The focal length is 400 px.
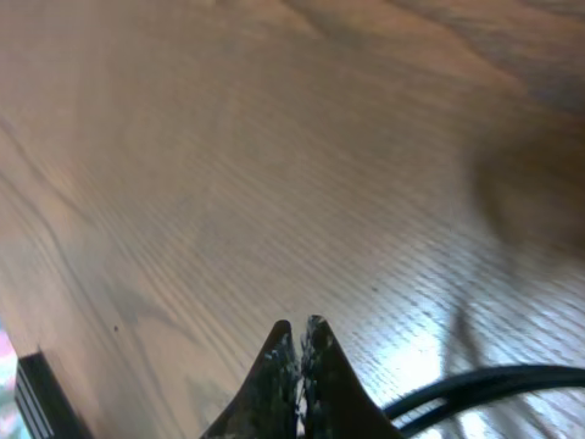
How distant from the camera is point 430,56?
0.455 ft

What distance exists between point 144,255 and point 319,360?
0.741 feet

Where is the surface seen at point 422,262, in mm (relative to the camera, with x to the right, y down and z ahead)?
(48, 16, 146)

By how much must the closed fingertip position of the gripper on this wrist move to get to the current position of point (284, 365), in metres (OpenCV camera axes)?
(-0.001, -0.006, -0.017)

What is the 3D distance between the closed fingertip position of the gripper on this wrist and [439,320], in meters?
0.073

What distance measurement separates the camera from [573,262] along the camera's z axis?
0.383 ft

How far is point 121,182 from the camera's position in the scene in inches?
11.25

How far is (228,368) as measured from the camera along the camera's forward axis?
0.733 ft

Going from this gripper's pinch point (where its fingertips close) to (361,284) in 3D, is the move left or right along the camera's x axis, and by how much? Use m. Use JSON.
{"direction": "right", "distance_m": 0.029}

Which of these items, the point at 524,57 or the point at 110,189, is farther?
the point at 110,189

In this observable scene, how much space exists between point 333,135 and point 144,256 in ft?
0.559

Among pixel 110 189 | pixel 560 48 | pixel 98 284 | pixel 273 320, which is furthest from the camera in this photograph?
pixel 98 284

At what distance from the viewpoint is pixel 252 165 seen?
19.9 cm

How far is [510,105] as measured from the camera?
0.408 feet

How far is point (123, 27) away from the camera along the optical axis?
0.881ft

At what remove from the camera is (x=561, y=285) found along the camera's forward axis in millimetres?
119

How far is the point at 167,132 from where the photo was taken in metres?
0.244

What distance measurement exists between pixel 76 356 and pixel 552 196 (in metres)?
0.398

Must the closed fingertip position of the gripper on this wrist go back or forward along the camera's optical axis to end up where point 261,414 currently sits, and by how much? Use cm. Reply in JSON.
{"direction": "back", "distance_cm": 3.4}

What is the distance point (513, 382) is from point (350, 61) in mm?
131

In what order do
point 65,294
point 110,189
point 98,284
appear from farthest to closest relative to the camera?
point 65,294, point 98,284, point 110,189

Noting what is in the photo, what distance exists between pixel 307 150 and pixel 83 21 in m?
0.249

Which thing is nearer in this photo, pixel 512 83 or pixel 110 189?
pixel 512 83

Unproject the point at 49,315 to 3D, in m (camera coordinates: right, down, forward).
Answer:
(-0.251, 0.099, 0.403)

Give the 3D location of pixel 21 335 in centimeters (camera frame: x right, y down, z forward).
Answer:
(-32.6, 14.0, 47.0)

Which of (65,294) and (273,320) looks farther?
(65,294)

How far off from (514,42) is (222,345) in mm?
197
